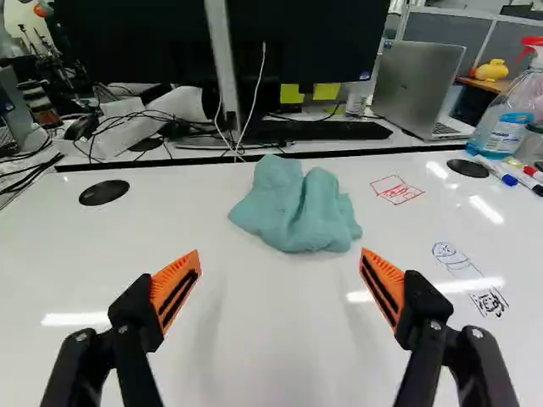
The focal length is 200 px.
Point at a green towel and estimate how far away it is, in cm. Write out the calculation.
Pixel: (299, 214)
Opposite edges: (253, 182), (354, 238)
Size in the image = sqrt((354 - 253)**2 + (238 - 182)**2) = 115 px
Physical size ~ 20.5 cm
Depth = focal length * physical size / size in the image = 200 * 20.5 / 115 = 35.7 cm
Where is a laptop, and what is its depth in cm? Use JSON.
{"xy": [417, 71], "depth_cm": 56.8}
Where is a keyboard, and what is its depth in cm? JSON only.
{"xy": [265, 131], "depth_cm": 57.6}
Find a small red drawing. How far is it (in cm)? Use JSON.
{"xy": [391, 188], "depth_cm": 42.9}
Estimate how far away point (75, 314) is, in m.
0.222
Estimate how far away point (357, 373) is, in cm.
19.3
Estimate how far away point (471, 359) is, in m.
0.092
